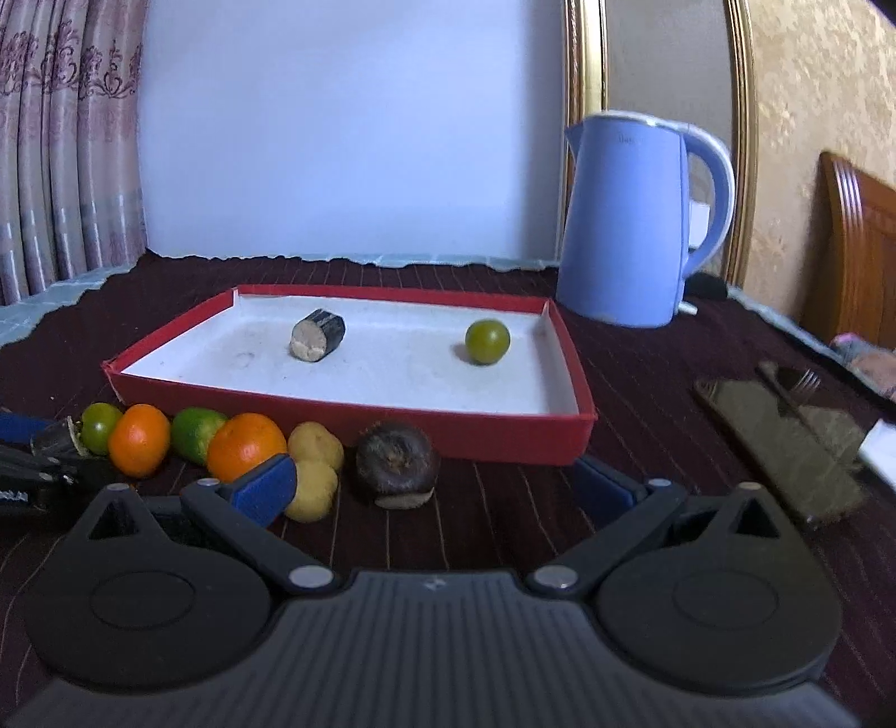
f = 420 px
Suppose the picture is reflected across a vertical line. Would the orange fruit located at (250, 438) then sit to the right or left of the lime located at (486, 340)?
right
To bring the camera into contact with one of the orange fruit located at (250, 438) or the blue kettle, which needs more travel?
the blue kettle
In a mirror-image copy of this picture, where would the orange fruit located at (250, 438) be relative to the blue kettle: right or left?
right
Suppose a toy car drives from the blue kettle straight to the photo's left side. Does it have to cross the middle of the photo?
yes
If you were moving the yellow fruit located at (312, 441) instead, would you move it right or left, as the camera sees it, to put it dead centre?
right
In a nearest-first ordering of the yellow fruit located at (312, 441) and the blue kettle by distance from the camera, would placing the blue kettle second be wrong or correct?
correct
